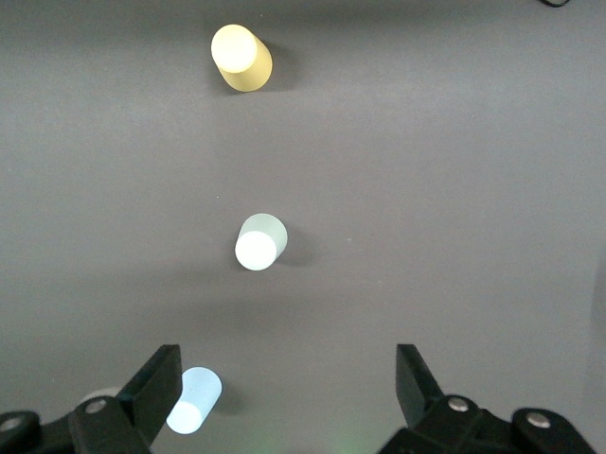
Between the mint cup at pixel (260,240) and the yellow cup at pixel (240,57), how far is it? Estimated: 23.4 centimetres.
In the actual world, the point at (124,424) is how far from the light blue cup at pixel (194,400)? Roughly 53.7 centimetres in a straight line.
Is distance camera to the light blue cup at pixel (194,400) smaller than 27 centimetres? No
